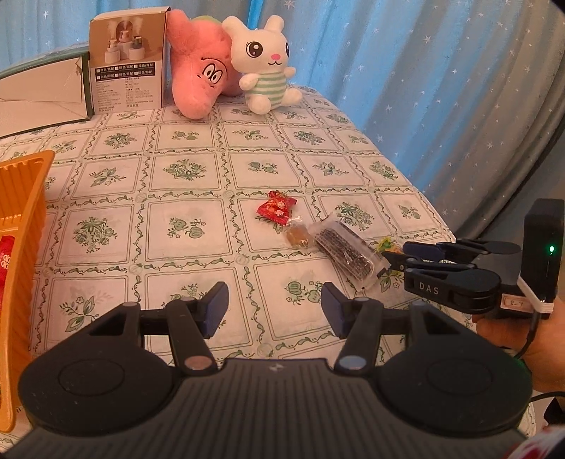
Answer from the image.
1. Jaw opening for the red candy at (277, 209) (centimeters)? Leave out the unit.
2.8
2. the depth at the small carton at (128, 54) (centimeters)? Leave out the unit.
31.9
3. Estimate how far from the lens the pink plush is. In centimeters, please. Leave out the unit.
39.1
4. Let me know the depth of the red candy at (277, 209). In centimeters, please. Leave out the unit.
28.4
